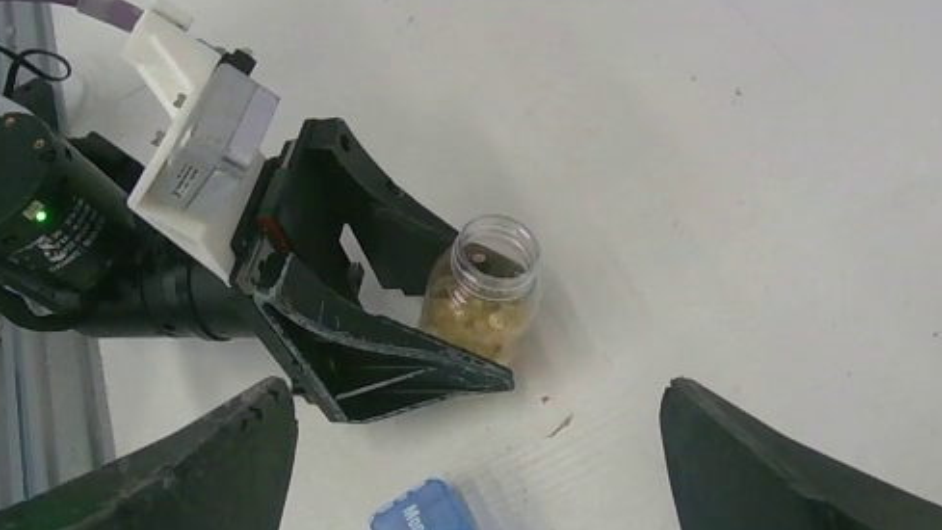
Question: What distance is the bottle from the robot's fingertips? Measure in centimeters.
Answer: 16.4

